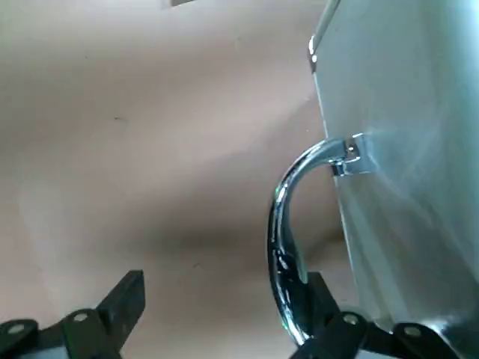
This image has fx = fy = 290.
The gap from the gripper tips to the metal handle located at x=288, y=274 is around 3.4 centimeters.
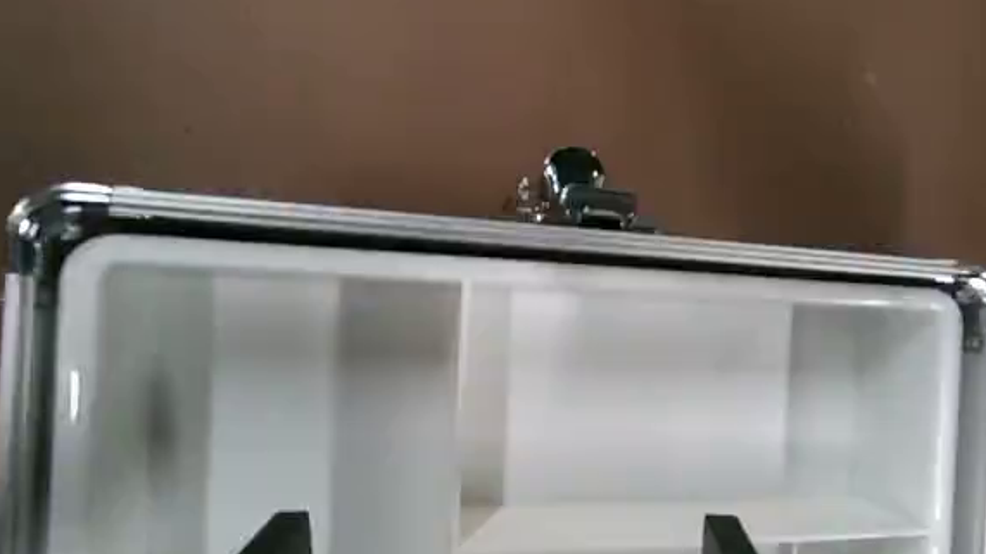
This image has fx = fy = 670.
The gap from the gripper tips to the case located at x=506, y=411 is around 4.7 centimeters.
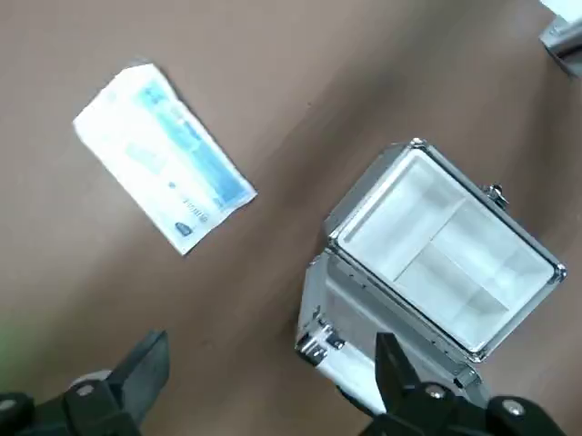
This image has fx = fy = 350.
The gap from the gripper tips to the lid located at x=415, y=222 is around 33.8 centimeters.
